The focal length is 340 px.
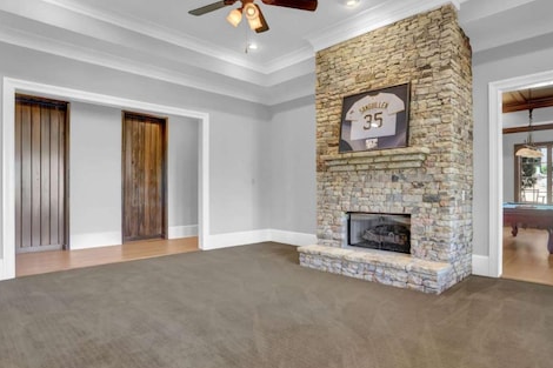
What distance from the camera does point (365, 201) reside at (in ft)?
14.5

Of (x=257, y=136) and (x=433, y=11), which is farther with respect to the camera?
(x=257, y=136)

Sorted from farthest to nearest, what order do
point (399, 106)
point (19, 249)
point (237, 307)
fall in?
point (19, 249), point (399, 106), point (237, 307)

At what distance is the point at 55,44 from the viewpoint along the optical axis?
15.7ft

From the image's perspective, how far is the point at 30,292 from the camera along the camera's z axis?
3.95m

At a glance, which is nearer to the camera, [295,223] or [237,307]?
[237,307]

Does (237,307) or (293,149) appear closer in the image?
(237,307)

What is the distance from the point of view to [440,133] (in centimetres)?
371

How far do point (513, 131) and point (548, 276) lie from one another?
6.57 meters

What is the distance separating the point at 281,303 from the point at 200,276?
1.53 metres

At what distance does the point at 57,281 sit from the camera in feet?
14.4

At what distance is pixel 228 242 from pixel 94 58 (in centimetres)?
373

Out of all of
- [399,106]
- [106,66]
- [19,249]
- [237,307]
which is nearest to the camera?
[237,307]

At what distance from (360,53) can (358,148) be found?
4.24ft

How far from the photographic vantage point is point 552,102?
6.90m

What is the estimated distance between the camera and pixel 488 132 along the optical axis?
408 centimetres

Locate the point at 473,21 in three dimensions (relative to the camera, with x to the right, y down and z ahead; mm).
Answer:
(2292, -1878, 3756)

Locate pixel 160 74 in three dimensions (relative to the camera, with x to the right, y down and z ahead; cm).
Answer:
(-186, -178, 581)

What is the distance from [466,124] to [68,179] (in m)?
6.88

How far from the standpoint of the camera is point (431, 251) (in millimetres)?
3714

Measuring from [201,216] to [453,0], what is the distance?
5.17 m

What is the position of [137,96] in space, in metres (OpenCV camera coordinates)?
(-2.25, -1.42, 5.85)

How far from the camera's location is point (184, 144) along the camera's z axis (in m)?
8.30
